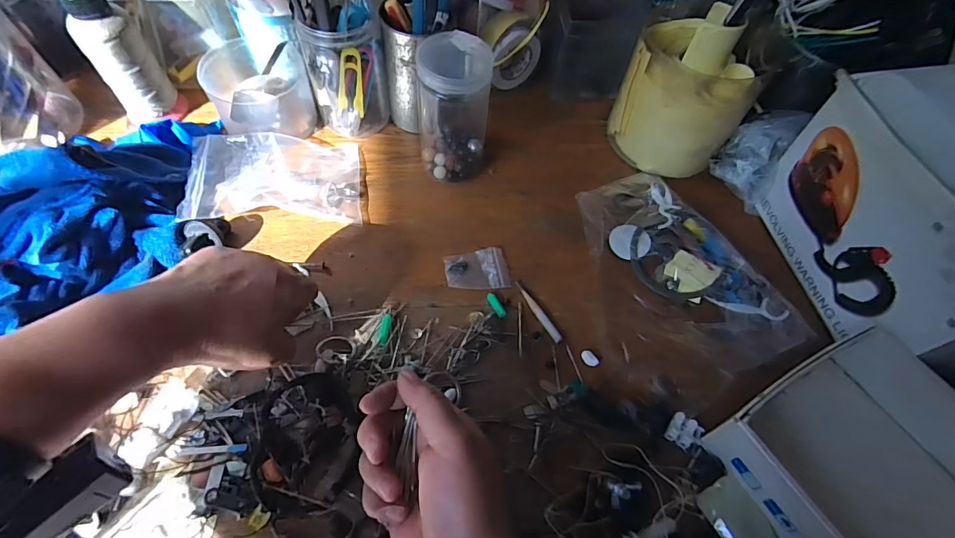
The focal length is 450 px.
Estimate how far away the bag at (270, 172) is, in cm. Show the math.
Edges: (188, 175), (363, 179)
Real span across the view ~ 16.4 cm
Span in the image = sqrt((363 - 188)**2 + (179 - 175)**2) = 175 px
Distance = focal length * real span / span in the image = 450 * 16.4 / 175 = 42.2 cm
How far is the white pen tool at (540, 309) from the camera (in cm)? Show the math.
Edges: (516, 282), (561, 342)
Real span across the view ~ 6.4 cm
Span in the image = sqrt((561 - 516)**2 + (342 - 282)**2) = 75 px
Distance = focal length * real span / span in the image = 450 * 6.4 / 75 = 38.4 cm
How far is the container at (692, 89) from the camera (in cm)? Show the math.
Edges: (683, 18), (683, 177)
Real span across the view ~ 16.2 cm
Span in the image = 177 - 18 = 159 px
Distance = focal length * real span / span in the image = 450 * 16.2 / 159 = 45.8 cm
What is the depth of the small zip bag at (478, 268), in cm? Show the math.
Edges: (444, 268), (507, 268)
Real span across the view ~ 5.7 cm
Span in the image = 507 - 444 = 63 px
Distance = focal length * real span / span in the image = 450 * 5.7 / 63 = 40.7 cm
